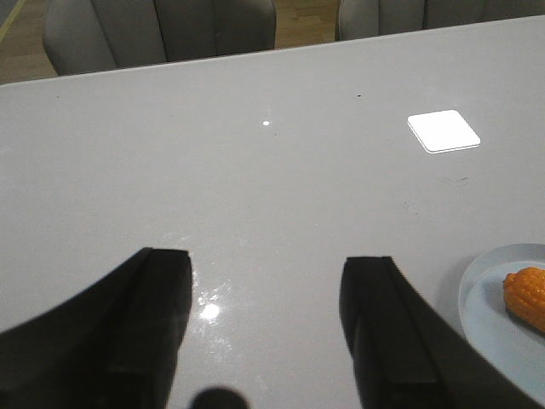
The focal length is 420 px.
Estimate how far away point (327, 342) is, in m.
0.394
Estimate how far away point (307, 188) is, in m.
0.537
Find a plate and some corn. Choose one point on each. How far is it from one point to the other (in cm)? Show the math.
Plate: pixel (504, 340), depth ~ 38.7 cm
Corn: pixel (523, 285), depth ~ 38.3 cm
Offset across the image ~ 5.3 cm
Depth offset = 38.7 - 38.3 = 0.4 cm
Total distance = sqrt(offset across the image**2 + depth offset**2) = sqrt(5.3**2 + 0.4**2) = 5.3 cm
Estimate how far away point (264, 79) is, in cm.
72.5
